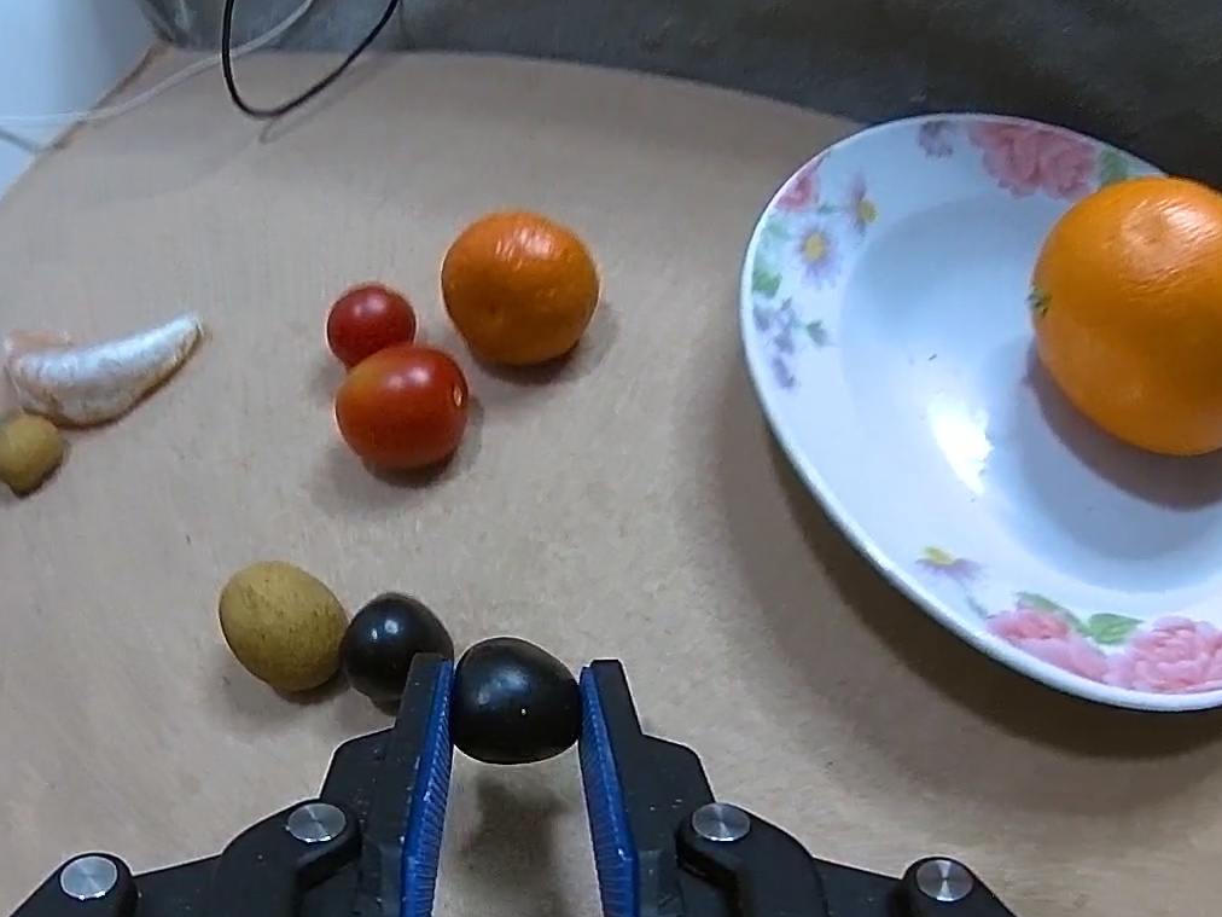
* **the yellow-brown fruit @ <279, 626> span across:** 3.1 centimeters
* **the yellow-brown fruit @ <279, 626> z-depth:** 14.9 centimeters
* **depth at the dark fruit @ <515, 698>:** 11.3 centimeters
